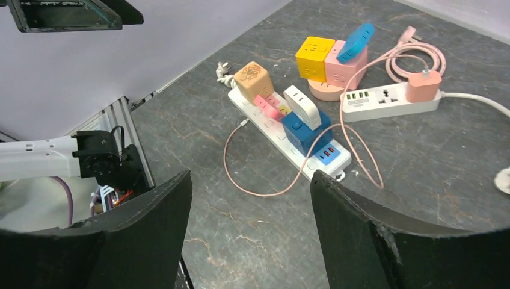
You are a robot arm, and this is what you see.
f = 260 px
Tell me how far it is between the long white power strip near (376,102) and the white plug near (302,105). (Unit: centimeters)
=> 17.9
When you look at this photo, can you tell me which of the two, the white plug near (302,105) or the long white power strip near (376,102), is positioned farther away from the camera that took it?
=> long white power strip
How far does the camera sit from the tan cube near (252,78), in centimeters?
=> 50.2
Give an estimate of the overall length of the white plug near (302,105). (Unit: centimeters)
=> 7.2
